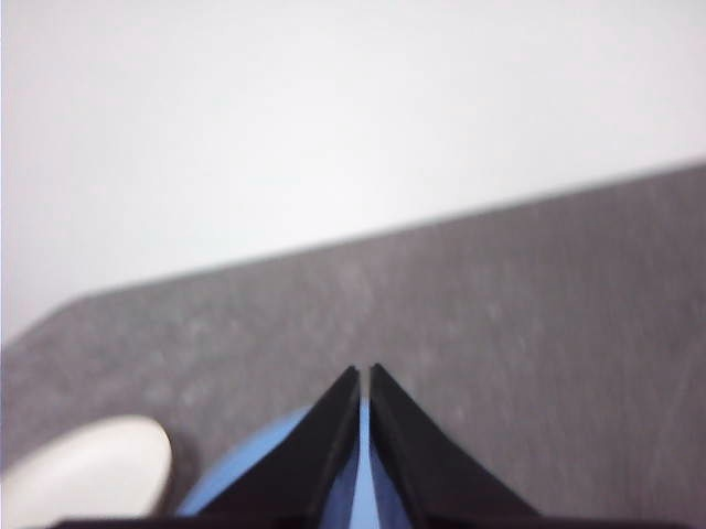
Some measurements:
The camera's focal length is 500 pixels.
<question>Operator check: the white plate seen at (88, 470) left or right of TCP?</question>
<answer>Left.</answer>
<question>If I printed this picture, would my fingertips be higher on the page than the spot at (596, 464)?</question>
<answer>Yes.</answer>
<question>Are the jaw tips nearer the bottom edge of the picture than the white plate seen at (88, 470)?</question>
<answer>No.</answer>
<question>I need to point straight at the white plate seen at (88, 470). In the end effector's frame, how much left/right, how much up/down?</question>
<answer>0.250 m to the left, then 0.269 m down.</answer>
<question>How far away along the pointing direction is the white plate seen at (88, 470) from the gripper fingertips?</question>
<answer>0.253 m.</answer>
